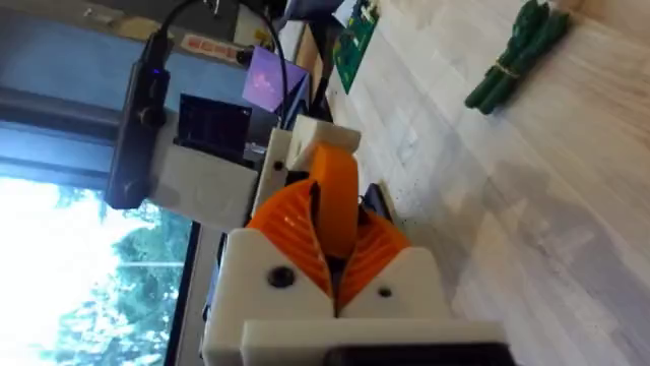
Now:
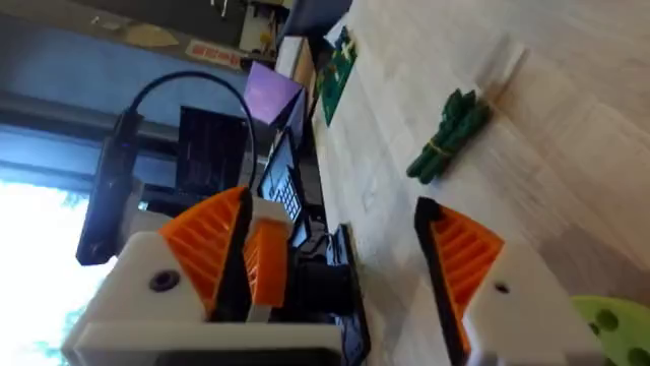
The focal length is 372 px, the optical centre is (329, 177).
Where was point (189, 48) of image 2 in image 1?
[184, 40]
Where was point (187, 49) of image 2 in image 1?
[182, 42]
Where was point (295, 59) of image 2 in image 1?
[296, 44]
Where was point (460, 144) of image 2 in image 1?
[530, 63]
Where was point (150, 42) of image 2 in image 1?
[145, 35]
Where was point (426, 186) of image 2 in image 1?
[487, 117]
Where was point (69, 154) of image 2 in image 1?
[63, 149]
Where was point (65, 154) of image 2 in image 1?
[59, 149]
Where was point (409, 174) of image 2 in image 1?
[468, 104]
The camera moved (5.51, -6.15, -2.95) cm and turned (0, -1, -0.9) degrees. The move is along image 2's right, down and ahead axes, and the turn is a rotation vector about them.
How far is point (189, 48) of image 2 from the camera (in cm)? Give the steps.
Match in image 1: (184, 40)
Lens distortion: small
Without the rotation = (184, 40) rotated by (0, 1, 0.9) degrees = (194, 39)
Parallax in y = 39 - 48 = -9 px, too small to triangulate
Depth by eye ≈ 310.7 cm
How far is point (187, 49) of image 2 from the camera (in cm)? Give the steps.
Match in image 1: (182, 42)
Lens distortion: small
Without the rotation = (182, 42) rotated by (0, 1, 0.9) degrees = (192, 41)
Parallax in y = 41 - 49 = -8 px, too small to triangulate
Depth by eye ≈ 309.7 cm
